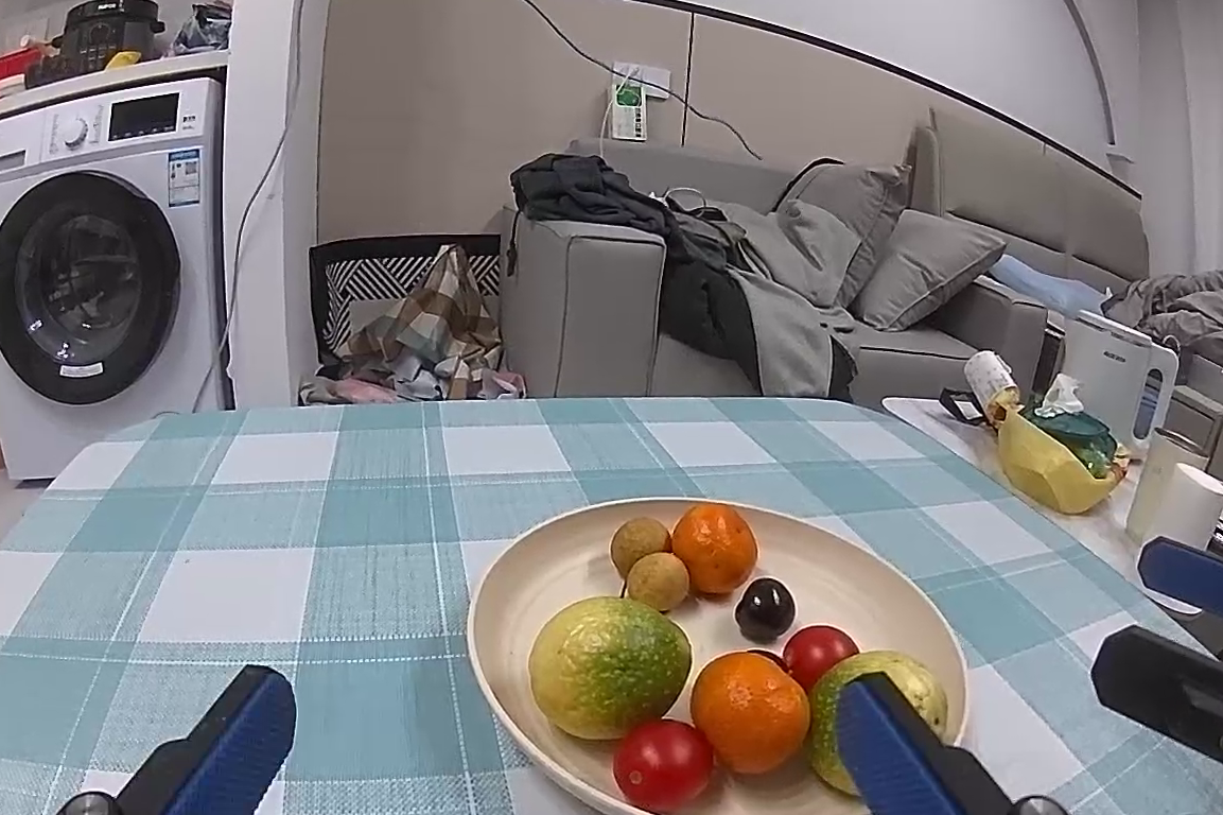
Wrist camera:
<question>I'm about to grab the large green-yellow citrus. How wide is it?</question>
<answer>roughly 5.2 centimetres</answer>
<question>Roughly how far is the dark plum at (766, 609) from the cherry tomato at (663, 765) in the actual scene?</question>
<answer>roughly 10.2 centimetres</answer>
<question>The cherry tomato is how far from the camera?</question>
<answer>roughly 17.4 centimetres</answer>
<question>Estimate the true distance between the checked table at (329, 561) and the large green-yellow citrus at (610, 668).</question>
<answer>roughly 17.0 centimetres</answer>
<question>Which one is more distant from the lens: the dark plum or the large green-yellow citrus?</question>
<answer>the dark plum</answer>
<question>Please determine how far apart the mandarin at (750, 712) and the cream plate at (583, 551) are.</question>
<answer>roughly 13.9 centimetres</answer>
